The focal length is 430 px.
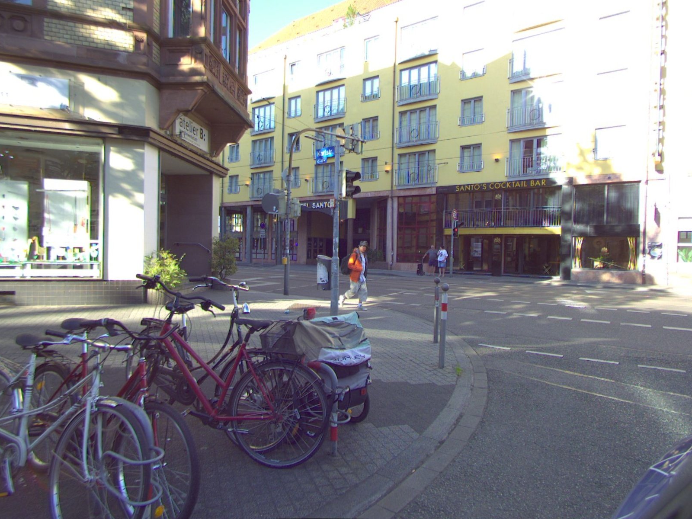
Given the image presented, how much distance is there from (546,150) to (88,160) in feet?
74.3

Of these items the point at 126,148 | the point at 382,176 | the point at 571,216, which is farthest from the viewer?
the point at 382,176

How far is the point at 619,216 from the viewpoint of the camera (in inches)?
889

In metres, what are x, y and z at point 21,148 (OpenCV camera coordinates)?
(-7.72, -2.54, 9.70)

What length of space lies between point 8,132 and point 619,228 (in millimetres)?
24903

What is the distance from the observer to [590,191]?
2331cm

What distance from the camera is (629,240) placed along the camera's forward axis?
83.3 feet

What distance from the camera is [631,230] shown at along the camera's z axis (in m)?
22.1

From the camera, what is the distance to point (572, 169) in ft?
76.5

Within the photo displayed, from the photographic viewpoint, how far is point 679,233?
84.6 ft

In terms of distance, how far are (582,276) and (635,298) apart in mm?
9739

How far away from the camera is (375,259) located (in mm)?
32168

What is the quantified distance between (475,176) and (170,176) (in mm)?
19138

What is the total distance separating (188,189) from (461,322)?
811cm

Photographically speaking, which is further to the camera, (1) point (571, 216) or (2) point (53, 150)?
(1) point (571, 216)

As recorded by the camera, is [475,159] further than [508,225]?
Yes

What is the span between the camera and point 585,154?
23.0m

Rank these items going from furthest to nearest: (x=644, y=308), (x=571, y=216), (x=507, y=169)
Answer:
(x=507, y=169), (x=571, y=216), (x=644, y=308)

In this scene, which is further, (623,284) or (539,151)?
(539,151)

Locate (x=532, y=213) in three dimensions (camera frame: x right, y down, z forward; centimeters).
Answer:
(1027, -245, 2446)

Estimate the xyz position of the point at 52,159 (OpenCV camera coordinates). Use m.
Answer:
(-7.88, -2.57, 10.99)

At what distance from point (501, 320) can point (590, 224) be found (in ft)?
55.9

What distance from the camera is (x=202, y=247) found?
11.9m
